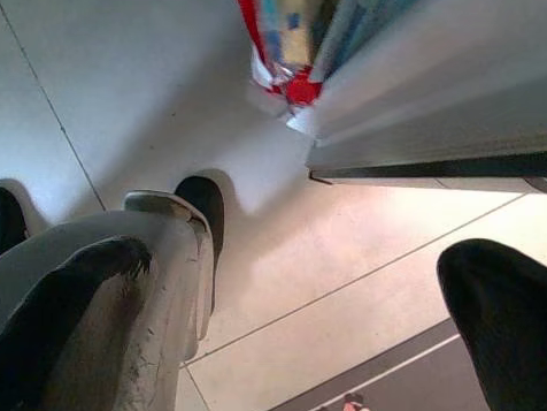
what depth is pixel (30, 154) at
[A] 1172 millimetres
[B] 401 millimetres
[C] 573 millimetres
[D] 820 millimetres
Answer: C
Range to pixel (106, 124)?
[A] 581 millimetres
[B] 1030 millimetres
[C] 1826 millimetres
Answer: A
Estimate depth: pixel (41, 222).
[A] 140 millimetres
[B] 286 millimetres
[C] 587 millimetres
[D] 68 millimetres
Answer: C
How far off is pixel (106, 124) from pixel (144, 342)?
[A] 520 millimetres
[B] 863 millimetres
Answer: A
Distance of pixel (144, 342) from the lens?
[A] 72 millimetres
[B] 112 millimetres
Answer: B
Say the depth of pixel (298, 302).
[A] 1184 millimetres
[B] 655 millimetres
Answer: B
Would you say pixel (118, 77) lies more than 950 millimetres from where the camera is?
[A] No
[B] Yes
Answer: A
